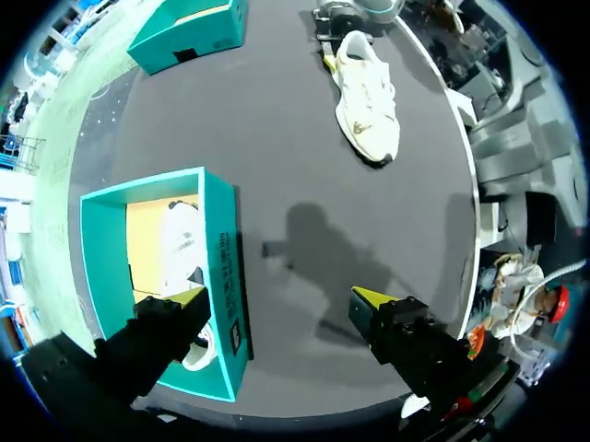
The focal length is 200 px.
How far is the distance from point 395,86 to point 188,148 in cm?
51.8

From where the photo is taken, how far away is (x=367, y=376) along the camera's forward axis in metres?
0.344

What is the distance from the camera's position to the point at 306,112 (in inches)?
13.89

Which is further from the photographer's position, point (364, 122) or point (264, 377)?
point (264, 377)

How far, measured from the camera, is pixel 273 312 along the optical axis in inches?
13.71

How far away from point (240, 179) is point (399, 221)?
1.065 ft

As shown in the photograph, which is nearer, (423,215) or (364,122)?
(364,122)

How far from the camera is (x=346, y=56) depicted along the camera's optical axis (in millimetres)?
267

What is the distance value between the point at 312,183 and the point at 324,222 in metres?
0.073

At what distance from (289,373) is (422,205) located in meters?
0.482

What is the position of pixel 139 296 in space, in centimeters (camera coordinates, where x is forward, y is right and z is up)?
(34.1, -35.4, -18.7)

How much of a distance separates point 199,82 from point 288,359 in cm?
67.9

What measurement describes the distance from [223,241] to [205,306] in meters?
0.180

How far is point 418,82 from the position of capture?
1.162ft

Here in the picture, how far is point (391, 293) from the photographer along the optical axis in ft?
1.137

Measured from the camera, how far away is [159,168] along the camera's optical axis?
1.155 ft

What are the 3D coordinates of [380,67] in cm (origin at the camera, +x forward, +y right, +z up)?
(25.9, 18.0, 29.4)

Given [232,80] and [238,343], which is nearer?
[238,343]

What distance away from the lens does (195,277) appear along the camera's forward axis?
0.271 meters

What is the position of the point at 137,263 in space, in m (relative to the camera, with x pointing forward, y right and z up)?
(0.343, -0.343, -0.102)

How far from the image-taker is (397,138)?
291 mm
